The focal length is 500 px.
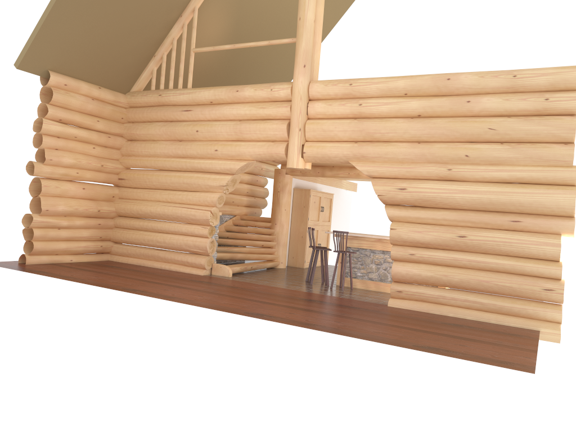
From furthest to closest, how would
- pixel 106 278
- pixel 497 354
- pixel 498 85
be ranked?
pixel 106 278
pixel 498 85
pixel 497 354

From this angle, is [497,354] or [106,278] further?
[106,278]

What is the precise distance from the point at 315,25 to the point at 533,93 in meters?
4.75

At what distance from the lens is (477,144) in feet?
29.7

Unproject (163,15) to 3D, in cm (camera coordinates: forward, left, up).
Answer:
(1215, 303, 488)

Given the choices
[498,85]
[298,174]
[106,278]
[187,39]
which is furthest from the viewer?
[298,174]

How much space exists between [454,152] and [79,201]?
8.71m

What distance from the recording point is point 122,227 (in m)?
13.1

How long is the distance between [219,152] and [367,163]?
362 cm

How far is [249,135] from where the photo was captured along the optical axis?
11.3m

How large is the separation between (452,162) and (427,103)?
1235mm

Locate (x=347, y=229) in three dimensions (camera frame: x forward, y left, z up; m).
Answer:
(19.77, -2.37, -0.55)

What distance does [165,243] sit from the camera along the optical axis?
40.3 feet

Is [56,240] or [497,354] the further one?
[56,240]

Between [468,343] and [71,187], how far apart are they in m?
9.53

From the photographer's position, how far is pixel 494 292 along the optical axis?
881 centimetres

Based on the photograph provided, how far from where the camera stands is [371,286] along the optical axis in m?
11.5

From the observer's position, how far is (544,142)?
863 cm

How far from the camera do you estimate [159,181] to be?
12523 millimetres

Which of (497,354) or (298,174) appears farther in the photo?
(298,174)

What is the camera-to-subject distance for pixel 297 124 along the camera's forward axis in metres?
10.6

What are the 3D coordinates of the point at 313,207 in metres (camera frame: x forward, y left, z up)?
(15.47, -0.79, 0.27)

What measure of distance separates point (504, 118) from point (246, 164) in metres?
5.43
